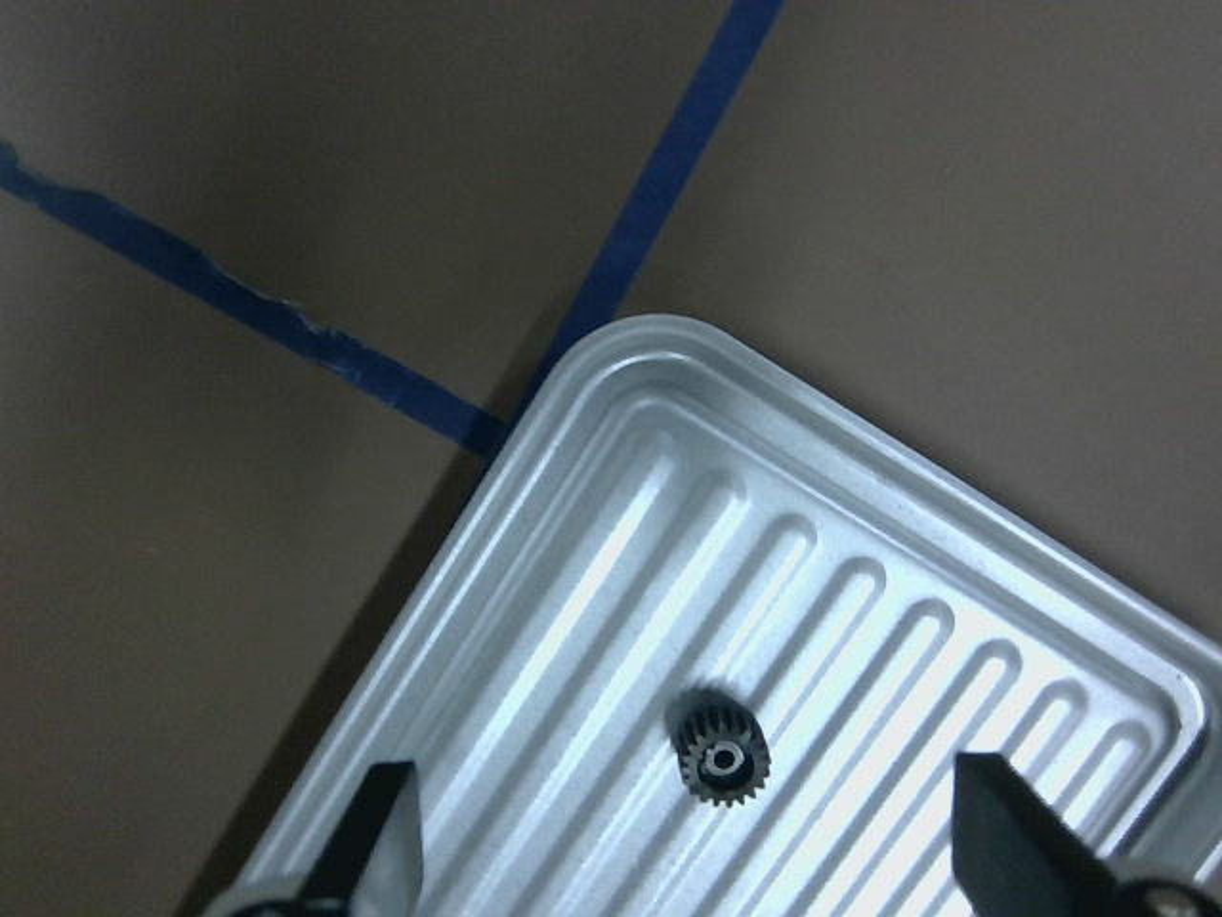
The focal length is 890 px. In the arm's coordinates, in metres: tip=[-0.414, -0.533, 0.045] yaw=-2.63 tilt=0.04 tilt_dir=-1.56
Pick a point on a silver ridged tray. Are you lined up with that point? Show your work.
Silver ridged tray: pixel (684, 524)
Spot straight below the gripper: (660, 682)
Offset right in the image ≈ 0.007 m
Offset up in the image ≈ 0.039 m
Image right, in the arm's axes = (cos(yaw), sin(yaw)) = (cos(-2.63), sin(-2.63)) = (-0.872, -0.490)
Image up, in the arm's axes = (-sin(yaw), cos(yaw)) = (0.490, -0.872)
Move = offset right * image right + offset up * image up = 0.007 * (-0.872, -0.490) + 0.039 * (0.490, -0.872) = (0.013, -0.037) m
Target = tip + move = (-0.414, -0.533) + (0.013, -0.037) = (-0.401, -0.570) m
Distance to move = sqrt(0.013^2 + (-0.037)^2) = 0.039 m
Lined up (within 0.02 m)? 0.039 >= 0.02, so no
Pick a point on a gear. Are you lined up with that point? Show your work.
Gear: pixel (718, 736)
Spot straight below the gripper: (660, 682)
Offset right in the image ≈ 0.013 m
Offset up in the image ≈ -0.010 m
Image right, in the arm's axes = (cos(yaw), sin(yaw)) = (cos(-2.63), sin(-2.63)) = (-0.872, -0.490)
Image up, in the arm's axes = (-sin(yaw), cos(yaw)) = (0.490, -0.872)
Move = offset right * image right + offset up * image up = 0.013 * (-0.872, -0.490) + (-0.010) * (0.490, -0.872) = (-0.016, 0.002) m
Target = tip + move = (-0.414, -0.533) + (-0.016, 0.002) = (-0.430, -0.531) m
Distance to move = sqrt((-0.016)^2 + 0.002^2) = 0.016 m
Lined up (within 0.02 m)? 0.016 < 0.02, so yes
